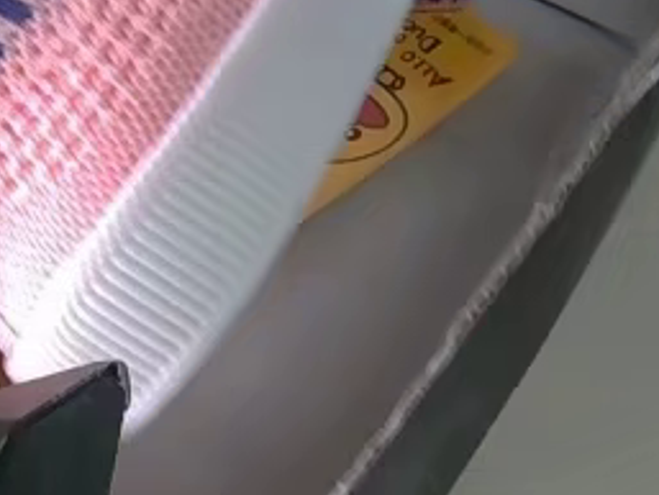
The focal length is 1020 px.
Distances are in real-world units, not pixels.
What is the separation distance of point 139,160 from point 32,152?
0.56 inches

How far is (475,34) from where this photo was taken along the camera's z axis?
244 mm

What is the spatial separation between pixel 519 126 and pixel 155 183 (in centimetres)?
13.5

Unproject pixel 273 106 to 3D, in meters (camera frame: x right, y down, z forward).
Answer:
(-0.007, -0.017, 0.128)

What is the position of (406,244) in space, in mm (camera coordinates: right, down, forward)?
(17, 0, 227)

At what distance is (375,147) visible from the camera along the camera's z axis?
9.03 inches

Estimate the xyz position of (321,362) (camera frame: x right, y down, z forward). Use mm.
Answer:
(-1, 25, 215)

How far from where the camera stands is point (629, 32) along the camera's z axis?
9.66 inches

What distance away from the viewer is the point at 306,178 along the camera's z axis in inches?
5.08

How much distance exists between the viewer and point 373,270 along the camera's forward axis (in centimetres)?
22.4

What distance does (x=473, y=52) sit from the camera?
242 millimetres

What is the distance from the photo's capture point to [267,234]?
128 mm

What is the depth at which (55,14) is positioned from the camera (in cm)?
13.2

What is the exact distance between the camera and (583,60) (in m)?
0.250
